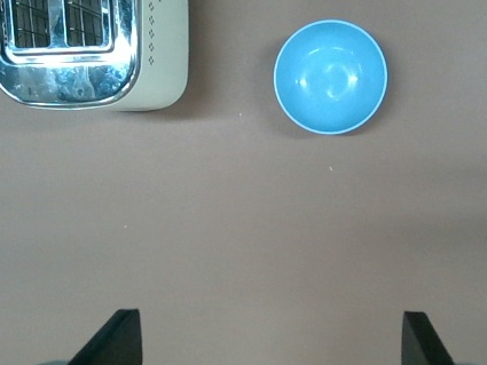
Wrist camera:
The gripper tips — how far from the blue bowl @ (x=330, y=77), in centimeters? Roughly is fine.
44 centimetres.
